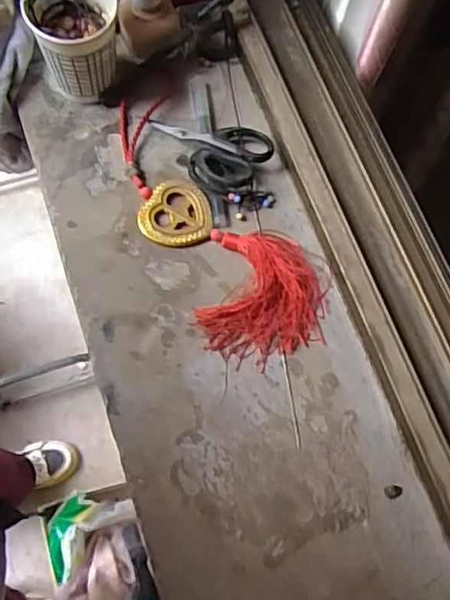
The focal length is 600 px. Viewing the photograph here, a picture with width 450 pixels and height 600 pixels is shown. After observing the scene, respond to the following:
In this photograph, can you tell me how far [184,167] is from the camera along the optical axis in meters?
0.510

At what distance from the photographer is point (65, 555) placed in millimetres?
1184

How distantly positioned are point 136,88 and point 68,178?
104 mm

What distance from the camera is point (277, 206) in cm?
50.8

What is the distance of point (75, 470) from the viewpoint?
54.44 inches

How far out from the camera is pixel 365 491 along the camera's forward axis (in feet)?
1.415

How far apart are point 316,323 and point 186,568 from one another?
0.667 ft

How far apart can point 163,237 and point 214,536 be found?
232 mm

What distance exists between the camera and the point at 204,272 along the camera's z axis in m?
0.483

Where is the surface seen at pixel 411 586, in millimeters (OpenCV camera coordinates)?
(129, 198, 410)

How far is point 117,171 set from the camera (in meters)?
0.505

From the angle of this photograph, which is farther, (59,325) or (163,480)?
(59,325)

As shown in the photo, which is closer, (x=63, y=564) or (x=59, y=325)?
(x=63, y=564)

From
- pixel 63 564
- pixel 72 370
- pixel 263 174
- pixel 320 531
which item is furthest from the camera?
pixel 72 370

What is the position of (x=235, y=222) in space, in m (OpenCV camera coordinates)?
(0.009, -0.063, 0.498)

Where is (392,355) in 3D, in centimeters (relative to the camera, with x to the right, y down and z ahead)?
(12.5, 4.2, 45.0)

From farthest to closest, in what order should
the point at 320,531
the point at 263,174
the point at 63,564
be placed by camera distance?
the point at 63,564 > the point at 263,174 > the point at 320,531

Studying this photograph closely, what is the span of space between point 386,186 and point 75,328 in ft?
3.648

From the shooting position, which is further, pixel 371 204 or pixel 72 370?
pixel 72 370

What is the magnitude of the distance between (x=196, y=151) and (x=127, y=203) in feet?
0.241

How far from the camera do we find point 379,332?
1.502 feet

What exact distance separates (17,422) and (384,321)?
3.863ft

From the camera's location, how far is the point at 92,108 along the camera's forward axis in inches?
20.67
